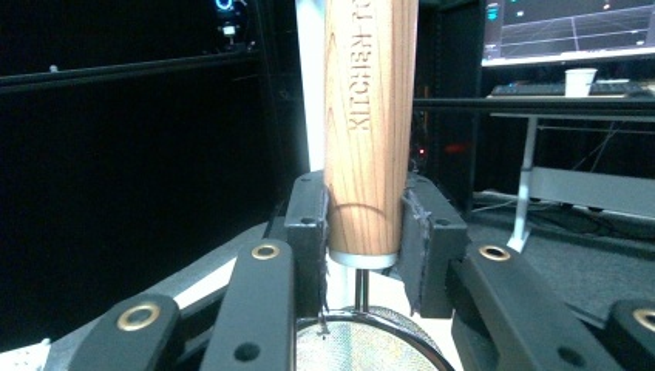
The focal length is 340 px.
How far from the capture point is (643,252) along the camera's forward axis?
1499 millimetres

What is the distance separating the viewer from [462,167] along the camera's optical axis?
1898 millimetres

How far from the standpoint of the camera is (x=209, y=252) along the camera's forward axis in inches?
62.65

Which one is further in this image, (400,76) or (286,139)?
(286,139)

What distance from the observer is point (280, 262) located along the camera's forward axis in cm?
6.8

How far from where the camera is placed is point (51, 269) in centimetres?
105.4

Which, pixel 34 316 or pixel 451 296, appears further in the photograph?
pixel 34 316

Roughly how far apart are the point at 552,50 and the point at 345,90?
1.76 m

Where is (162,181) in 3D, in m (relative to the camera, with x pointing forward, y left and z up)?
(1.302, 0.638, 0.014)

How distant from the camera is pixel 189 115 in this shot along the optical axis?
4.353 feet

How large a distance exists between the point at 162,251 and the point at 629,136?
79.15 inches

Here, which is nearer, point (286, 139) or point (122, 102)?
point (122, 102)

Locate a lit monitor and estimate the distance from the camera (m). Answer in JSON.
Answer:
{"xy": [569, 27], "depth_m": 1.391}

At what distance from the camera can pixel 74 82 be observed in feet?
3.18

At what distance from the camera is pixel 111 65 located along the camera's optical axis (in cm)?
107.5

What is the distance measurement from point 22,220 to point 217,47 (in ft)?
2.93

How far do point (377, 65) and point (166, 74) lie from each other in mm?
1331

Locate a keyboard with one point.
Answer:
(533, 90)

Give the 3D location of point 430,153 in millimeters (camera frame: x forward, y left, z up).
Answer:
(2224, -684, 207)

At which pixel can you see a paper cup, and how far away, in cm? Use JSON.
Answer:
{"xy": [580, 79], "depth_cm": 100.3}
